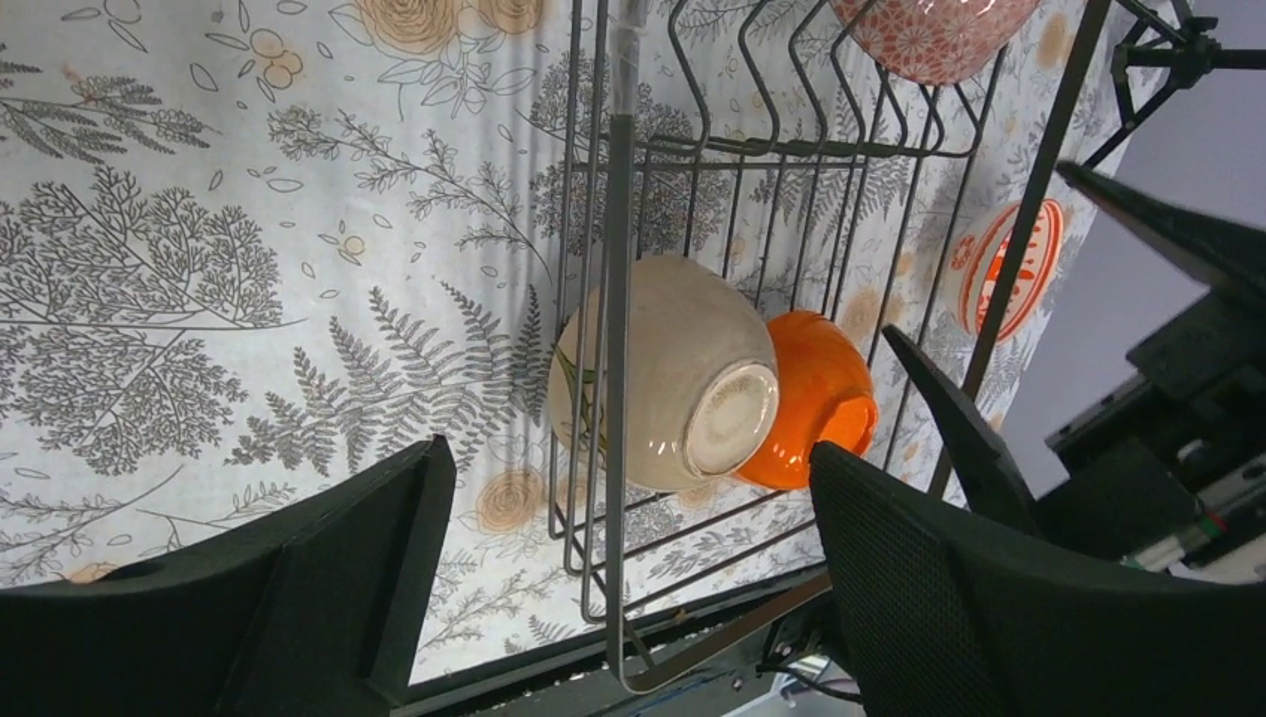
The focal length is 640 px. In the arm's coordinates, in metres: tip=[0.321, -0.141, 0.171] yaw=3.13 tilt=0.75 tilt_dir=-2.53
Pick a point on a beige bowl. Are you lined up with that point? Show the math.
Beige bowl: at (700, 347)
Spot straight below the gripper: (397, 272)
Offset right in the picture: about 0.093 m
Offset up in the picture: about -0.028 m
Picture right, in the arm's axes = (cos(yaw), sin(yaw)) = (cos(3.13), sin(3.13)) = (-1.000, 0.012)
Picture up, in the arm's axes = (-sin(yaw), cos(yaw)) = (-0.012, -1.000)
Move = offset right * picture right + offset up * picture up = 0.093 * (-1.000, 0.012) + (-0.028) * (-0.012, -1.000) = (-0.093, 0.029) m
New position = tip + move = (0.321, -0.141) + (-0.093, 0.029) = (0.228, -0.112) m
Distance to move = sqrt((-0.093)^2 + 0.029^2) = 0.097 m
Lined up (within 0.02 m)? 0.097 >= 0.02, so no
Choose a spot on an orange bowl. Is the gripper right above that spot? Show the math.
Orange bowl: at (829, 411)
Spot straight below the gripper: (397, 272)
Offset right in the picture: about 0.194 m
Offset up in the picture: about -0.096 m
Picture right, in the arm's axes = (cos(yaw), sin(yaw)) = (cos(3.13), sin(3.13)) = (-1.000, 0.012)
Picture up, in the arm's axes = (-sin(yaw), cos(yaw)) = (-0.012, -1.000)
Move = offset right * picture right + offset up * picture up = 0.194 * (-1.000, 0.012) + (-0.096) * (-0.012, -1.000) = (-0.193, 0.098) m
New position = tip + move = (0.321, -0.141) + (-0.193, 0.098) = (0.128, -0.043) m
Distance to move = sqrt((-0.193)^2 + 0.098^2) = 0.216 m
Lined up (within 0.02 m)? 0.216 >= 0.02, so no
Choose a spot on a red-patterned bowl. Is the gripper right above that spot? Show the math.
Red-patterned bowl: at (933, 38)
Spot straight below the gripper: (397, 272)
Offset right in the picture: about 0.206 m
Offset up in the picture: about 0.087 m
Picture right, in the arm's axes = (cos(yaw), sin(yaw)) = (cos(3.13), sin(3.13)) = (-1.000, 0.012)
Picture up, in the arm's axes = (-sin(yaw), cos(yaw)) = (-0.012, -1.000)
Move = offset right * picture right + offset up * picture up = 0.206 * (-1.000, 0.012) + 0.087 * (-0.012, -1.000) = (-0.207, -0.085) m
New position = tip + move = (0.321, -0.141) + (-0.207, -0.085) = (0.114, -0.226) m
Distance to move = sqrt((-0.207)^2 + (-0.085)^2) = 0.224 m
Lined up (within 0.02 m)? 0.224 >= 0.02, so no
